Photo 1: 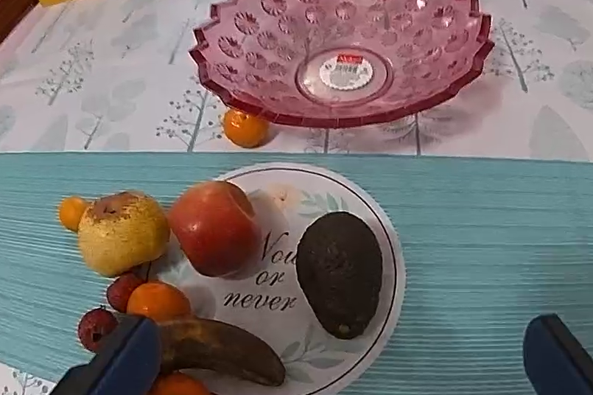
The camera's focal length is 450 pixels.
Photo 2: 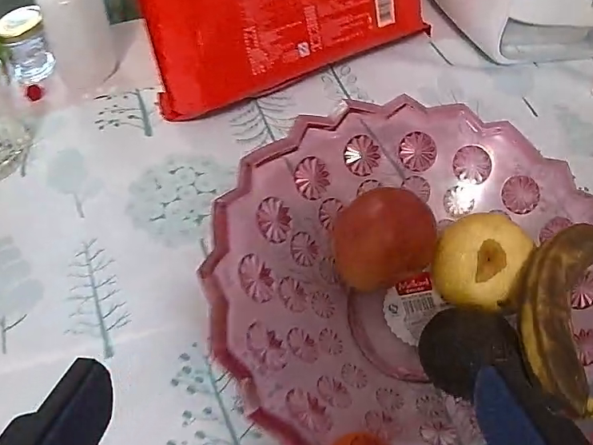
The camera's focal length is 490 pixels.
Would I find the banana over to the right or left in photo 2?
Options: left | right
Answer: right
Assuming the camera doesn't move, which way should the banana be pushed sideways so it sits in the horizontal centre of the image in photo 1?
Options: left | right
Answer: right
